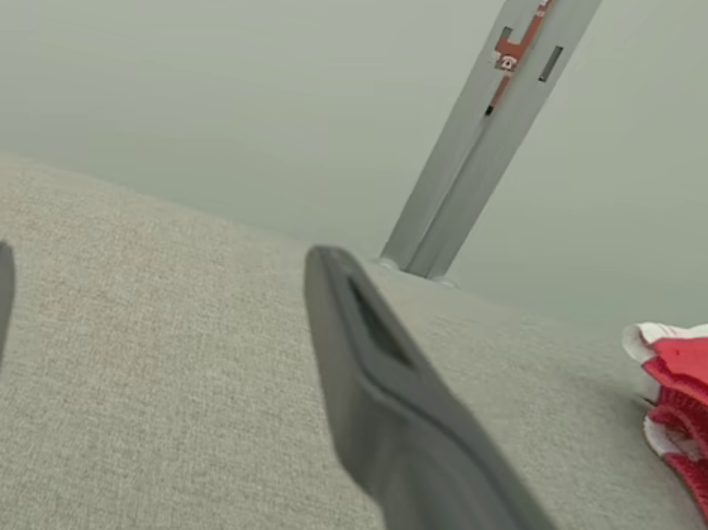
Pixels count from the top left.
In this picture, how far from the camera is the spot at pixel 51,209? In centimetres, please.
39.2 centimetres

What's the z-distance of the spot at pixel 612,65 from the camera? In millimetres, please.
765 millimetres

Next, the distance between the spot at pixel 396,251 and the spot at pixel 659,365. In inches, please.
17.2 inches

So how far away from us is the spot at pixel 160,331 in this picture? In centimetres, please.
33.0 centimetres

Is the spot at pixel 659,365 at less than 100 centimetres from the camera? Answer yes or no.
Yes

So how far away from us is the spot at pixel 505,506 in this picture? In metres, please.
0.074 metres

